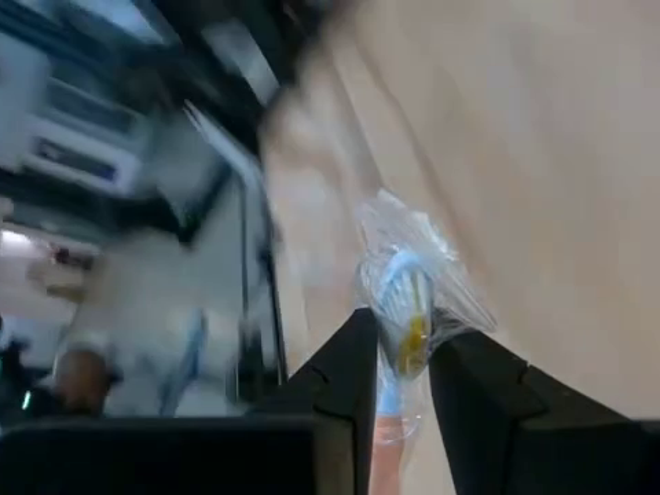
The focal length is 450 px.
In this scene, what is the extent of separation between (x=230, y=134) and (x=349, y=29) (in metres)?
0.236

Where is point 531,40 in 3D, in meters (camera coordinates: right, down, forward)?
(0.132, -0.135, 0.282)

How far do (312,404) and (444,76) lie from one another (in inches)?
13.48

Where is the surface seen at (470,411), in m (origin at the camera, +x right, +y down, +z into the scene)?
(0.023, 0.027, 0.072)

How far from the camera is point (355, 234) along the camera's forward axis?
1.293ft

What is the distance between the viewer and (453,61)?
0.345 meters

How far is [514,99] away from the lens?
28.0cm

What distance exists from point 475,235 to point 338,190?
7.58 inches

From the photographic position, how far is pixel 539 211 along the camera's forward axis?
0.242 metres

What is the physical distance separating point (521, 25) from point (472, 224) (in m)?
0.142

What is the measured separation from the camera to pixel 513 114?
0.277m

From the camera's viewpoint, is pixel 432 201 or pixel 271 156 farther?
pixel 271 156

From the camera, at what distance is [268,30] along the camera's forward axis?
61.1 centimetres

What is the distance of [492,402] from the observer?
0.063 metres

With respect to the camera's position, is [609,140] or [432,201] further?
[432,201]

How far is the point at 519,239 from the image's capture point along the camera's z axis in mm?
248

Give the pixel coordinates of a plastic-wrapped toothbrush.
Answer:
(399, 310)

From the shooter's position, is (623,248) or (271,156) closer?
(623,248)
